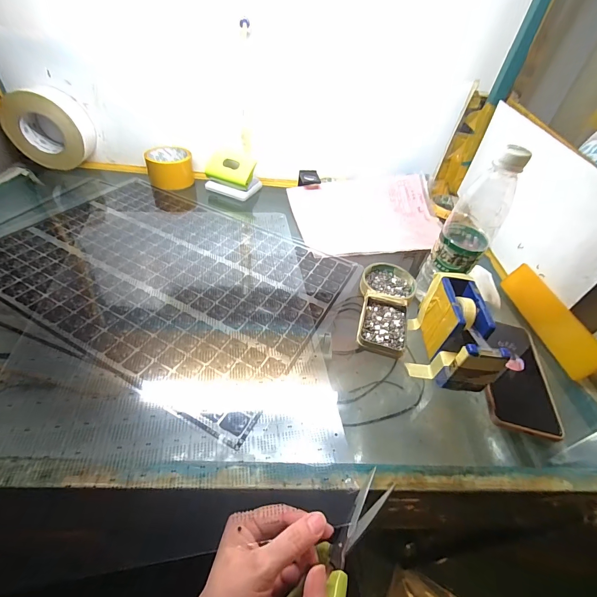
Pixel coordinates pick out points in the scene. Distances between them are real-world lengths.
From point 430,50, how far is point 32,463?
1.038 metres

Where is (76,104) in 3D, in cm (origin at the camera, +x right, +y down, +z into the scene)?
(-45.4, -39.5, 64.0)

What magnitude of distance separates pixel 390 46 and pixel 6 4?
30.85 inches

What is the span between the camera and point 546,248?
497 millimetres

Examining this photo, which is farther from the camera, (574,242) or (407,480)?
(574,242)

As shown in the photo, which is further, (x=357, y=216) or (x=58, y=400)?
(x=357, y=216)

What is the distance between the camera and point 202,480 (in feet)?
0.948

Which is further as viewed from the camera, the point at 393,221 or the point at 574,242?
the point at 393,221

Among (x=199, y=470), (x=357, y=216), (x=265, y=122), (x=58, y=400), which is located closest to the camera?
(x=199, y=470)

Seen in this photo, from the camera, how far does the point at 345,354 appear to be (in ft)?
2.032

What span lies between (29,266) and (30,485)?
1.077 feet

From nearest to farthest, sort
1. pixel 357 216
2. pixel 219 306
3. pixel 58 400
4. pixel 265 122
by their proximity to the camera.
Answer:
1. pixel 58 400
2. pixel 219 306
3. pixel 357 216
4. pixel 265 122

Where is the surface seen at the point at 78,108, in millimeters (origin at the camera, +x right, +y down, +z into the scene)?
(-453, -391, 646)

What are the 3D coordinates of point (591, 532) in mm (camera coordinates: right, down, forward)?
(724, 578, 775)

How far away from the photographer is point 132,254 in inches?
19.92

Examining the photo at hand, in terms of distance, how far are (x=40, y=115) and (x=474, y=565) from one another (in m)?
1.524

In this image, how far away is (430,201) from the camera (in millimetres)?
713

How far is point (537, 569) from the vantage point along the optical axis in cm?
82.8

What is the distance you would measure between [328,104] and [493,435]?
81.4cm

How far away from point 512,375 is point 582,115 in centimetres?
55.2

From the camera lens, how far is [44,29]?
23.87 inches

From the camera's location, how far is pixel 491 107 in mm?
658

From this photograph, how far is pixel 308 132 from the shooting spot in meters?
0.820
